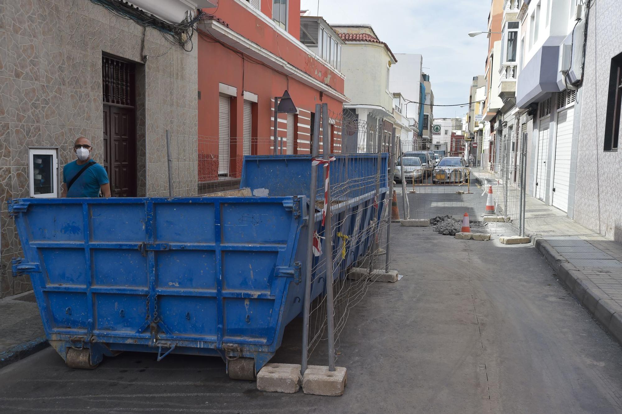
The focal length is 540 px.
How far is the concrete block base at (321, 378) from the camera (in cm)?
414.5
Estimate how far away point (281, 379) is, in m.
4.188
